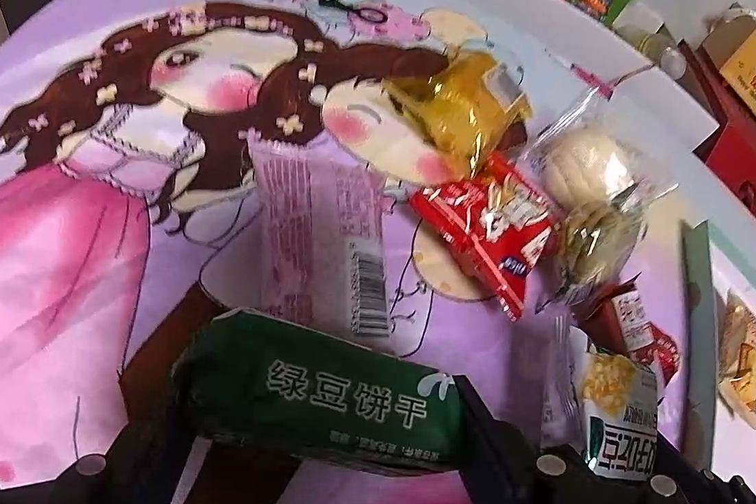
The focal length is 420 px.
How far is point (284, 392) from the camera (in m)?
0.087
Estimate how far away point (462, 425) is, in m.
0.097
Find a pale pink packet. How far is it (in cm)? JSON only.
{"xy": [323, 280], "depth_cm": 14.9}
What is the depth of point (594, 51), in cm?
33.3
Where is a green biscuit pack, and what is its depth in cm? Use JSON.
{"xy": [255, 379], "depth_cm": 8.7}
